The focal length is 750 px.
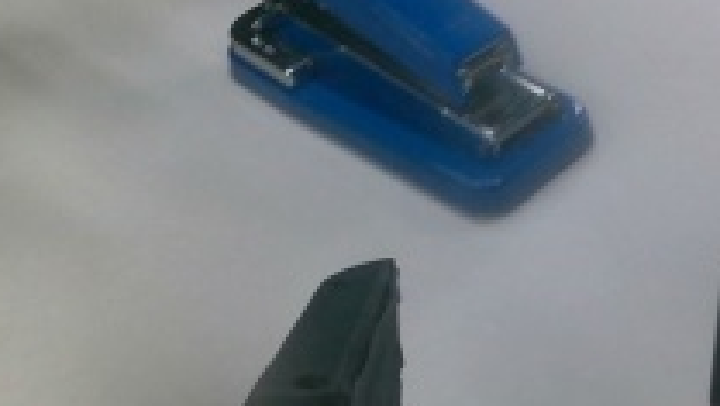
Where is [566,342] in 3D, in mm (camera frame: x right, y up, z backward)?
(48, -33, -169)

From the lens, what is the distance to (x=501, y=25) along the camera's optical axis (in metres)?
0.206

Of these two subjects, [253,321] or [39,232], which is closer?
[253,321]

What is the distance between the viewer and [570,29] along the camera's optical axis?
0.865 feet

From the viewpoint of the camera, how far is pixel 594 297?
176 millimetres

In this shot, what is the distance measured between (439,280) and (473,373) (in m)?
0.031

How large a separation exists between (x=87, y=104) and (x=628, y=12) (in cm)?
19.6

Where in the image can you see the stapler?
(401, 43)

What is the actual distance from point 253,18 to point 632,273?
0.164 meters

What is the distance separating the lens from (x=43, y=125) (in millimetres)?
285

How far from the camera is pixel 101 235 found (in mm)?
235

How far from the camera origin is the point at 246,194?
235 millimetres

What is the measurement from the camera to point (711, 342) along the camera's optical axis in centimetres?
15.9

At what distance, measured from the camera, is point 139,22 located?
1.079ft

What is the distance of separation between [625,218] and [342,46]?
0.102 metres

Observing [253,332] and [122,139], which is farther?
[122,139]

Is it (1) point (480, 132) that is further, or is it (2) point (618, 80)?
(2) point (618, 80)

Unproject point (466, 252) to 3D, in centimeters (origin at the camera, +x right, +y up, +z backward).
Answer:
(2.9, -1.3, -19.7)
